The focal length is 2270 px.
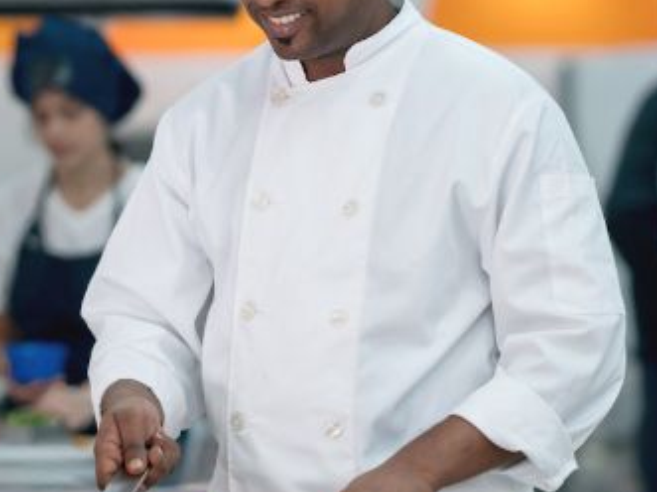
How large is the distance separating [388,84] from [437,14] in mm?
7604

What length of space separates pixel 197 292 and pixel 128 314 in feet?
0.24

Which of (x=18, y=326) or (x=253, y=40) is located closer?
(x=18, y=326)

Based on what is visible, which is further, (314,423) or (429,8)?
(429,8)

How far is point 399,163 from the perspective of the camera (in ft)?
7.11

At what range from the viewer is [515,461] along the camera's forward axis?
2055mm

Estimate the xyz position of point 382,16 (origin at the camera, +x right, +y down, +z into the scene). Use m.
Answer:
(0.05, -0.22, 2.23)

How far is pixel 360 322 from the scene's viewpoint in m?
2.12

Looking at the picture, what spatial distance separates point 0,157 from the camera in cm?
786

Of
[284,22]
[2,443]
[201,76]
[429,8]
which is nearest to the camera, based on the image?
[284,22]

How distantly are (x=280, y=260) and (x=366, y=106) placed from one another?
172 mm

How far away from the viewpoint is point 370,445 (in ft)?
6.98

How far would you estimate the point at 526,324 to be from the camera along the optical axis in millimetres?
2099

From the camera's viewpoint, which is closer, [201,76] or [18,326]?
[18,326]

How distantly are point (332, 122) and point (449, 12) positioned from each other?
7894mm

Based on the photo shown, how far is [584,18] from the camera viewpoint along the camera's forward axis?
9.95m

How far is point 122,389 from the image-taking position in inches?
83.8

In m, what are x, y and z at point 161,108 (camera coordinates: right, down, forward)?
(-0.58, -0.48, 7.91)

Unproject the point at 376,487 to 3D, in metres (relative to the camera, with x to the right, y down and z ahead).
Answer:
(0.04, 0.20, 1.93)

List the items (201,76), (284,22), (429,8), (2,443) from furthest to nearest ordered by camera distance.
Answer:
(429,8) → (201,76) → (2,443) → (284,22)

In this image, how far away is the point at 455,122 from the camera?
7.08 feet

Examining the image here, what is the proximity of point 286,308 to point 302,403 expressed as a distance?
0.30 feet

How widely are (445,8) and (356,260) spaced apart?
7.92m
